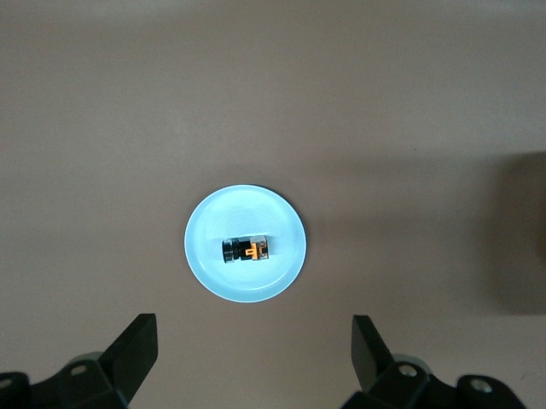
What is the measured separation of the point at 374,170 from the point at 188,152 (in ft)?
0.920

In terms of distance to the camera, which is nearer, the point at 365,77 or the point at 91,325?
the point at 365,77

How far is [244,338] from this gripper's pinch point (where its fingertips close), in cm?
41.3

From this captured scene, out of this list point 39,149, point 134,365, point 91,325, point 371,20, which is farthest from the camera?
point 91,325

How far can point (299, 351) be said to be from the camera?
54.6 centimetres

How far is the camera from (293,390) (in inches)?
21.98

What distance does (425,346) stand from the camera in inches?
21.11

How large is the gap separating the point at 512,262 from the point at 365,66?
0.375 m

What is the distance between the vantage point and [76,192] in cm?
51.3

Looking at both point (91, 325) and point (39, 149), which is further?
point (91, 325)

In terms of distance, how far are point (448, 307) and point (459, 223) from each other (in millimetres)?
136

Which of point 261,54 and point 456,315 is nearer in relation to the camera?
point 261,54

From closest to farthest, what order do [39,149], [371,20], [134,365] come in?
[134,365]
[371,20]
[39,149]

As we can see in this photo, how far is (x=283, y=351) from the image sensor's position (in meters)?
0.547

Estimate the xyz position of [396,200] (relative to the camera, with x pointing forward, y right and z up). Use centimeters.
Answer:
(49.8, 18.2, 1.1)

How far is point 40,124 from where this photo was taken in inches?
19.54

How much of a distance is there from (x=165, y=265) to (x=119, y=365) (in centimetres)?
43.1

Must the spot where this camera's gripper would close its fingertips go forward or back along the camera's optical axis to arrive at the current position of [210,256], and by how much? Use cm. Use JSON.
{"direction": "forward", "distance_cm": 35.3}

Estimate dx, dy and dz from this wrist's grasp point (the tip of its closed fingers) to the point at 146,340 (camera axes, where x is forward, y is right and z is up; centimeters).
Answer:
(-2.6, -4.4, 0.7)

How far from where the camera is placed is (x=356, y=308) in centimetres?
52.9

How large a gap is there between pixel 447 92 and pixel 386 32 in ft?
0.399

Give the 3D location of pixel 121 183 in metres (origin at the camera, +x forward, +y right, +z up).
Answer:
(0.508, -0.238, 0.038)

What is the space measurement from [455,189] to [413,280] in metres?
0.154

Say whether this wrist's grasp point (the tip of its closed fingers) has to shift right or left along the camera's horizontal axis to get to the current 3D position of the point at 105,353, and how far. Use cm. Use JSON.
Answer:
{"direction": "left", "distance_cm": 5.1}

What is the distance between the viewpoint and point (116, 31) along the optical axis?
0.470 metres

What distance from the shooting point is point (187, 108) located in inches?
19.11

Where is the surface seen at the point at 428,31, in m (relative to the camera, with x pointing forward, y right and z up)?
(0.456, 0.213, 0.247)
